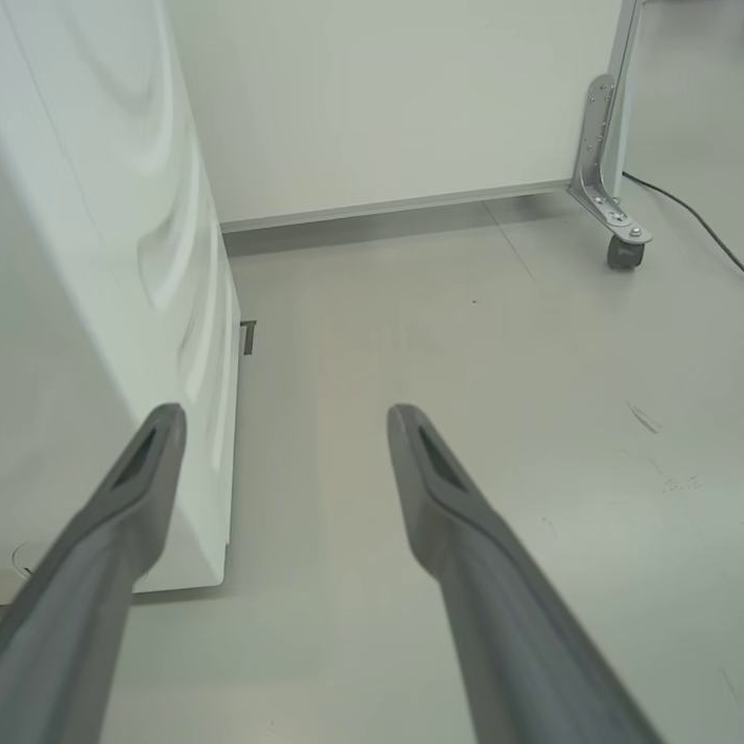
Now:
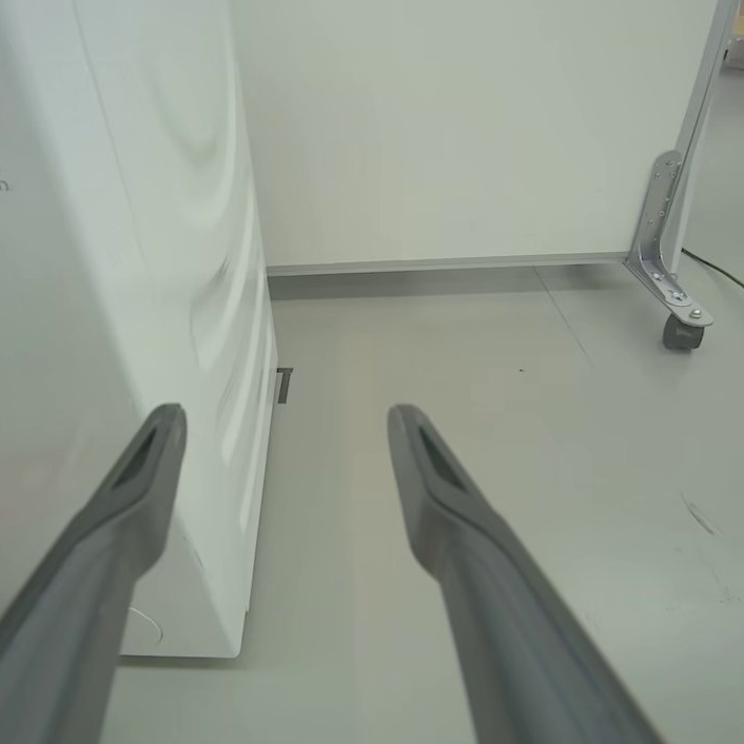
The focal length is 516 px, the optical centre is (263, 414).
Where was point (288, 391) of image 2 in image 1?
[253, 343]
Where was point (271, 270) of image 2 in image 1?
[225, 226]
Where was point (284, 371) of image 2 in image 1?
[247, 324]
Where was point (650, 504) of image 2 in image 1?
[597, 412]
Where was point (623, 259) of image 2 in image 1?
[566, 187]
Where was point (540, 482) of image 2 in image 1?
[495, 402]
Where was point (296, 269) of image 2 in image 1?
[251, 223]
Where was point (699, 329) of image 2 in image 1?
[639, 246]
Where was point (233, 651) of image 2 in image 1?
[217, 580]
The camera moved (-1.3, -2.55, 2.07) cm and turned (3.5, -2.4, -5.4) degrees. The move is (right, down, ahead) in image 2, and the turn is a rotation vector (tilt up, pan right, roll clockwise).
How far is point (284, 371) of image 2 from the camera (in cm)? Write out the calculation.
Match in image 1: (247, 324)
Lens distortion: small
Corrected for the turn = (247, 324) rotated by (-3.5, 2.4, 5.4) degrees = (276, 356)
Shift in y = 356 − 371 = -15 px
Pixels from centre = 356 − 414 = -58 px
Depth = (focal length × move down − pixels from centre × move ahead) / shift = (516 × (-2.55) − (-58) × 2.07) / (-15) = (-1315.8 − (-120.06)) / (-15) = -1195.74 / (-15) = 79.7 cm
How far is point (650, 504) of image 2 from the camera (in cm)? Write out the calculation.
Match in image 1: (597, 412)
Lens distortion: too large to triangulate
Depth by eye ≈ 52.6 cm
